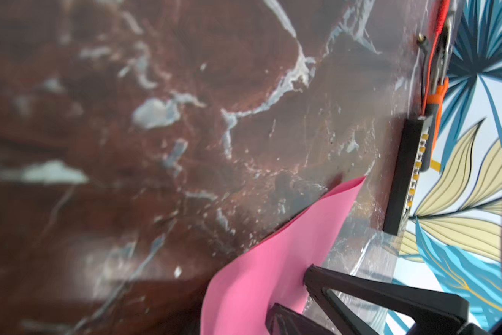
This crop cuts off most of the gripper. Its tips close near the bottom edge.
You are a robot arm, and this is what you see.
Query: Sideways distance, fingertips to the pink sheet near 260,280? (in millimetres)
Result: 11 millimetres to the right
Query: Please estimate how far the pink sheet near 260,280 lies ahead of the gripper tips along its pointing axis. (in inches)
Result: roughly 1.1 inches
